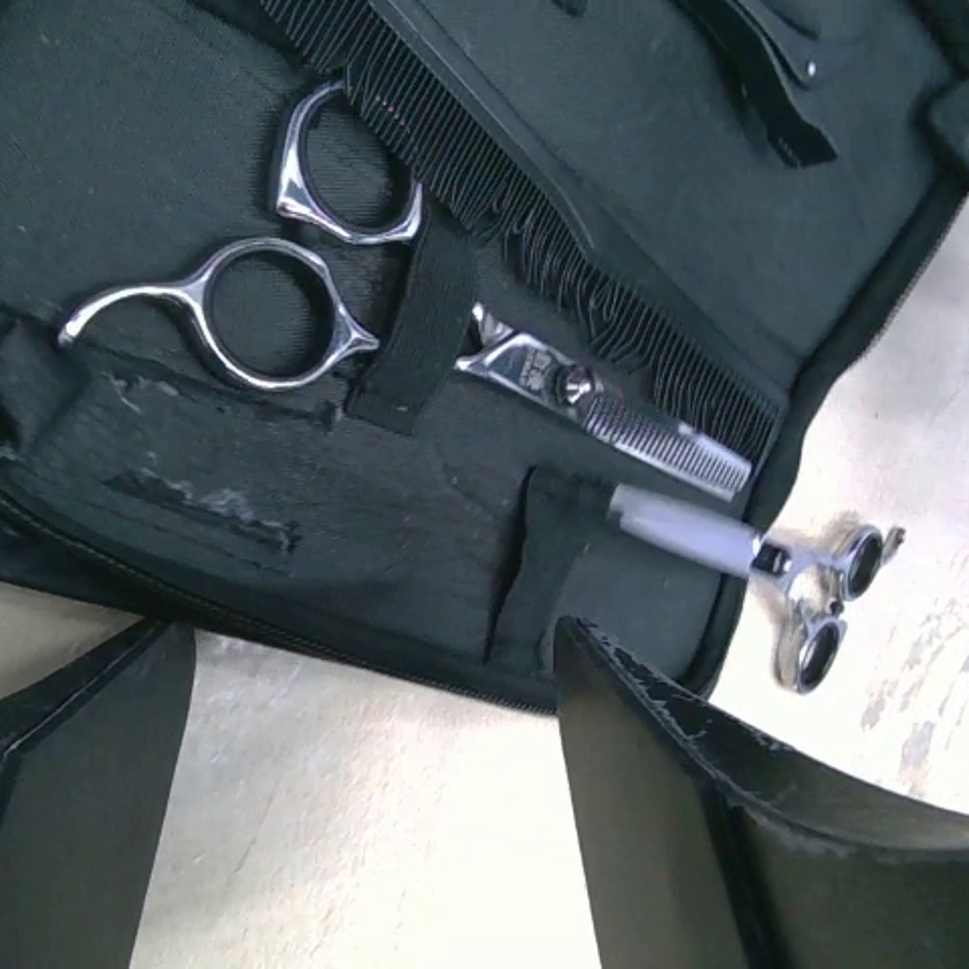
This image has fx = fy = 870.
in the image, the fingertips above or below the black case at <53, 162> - Below.
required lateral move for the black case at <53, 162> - Left.
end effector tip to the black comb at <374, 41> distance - 0.10 meters.
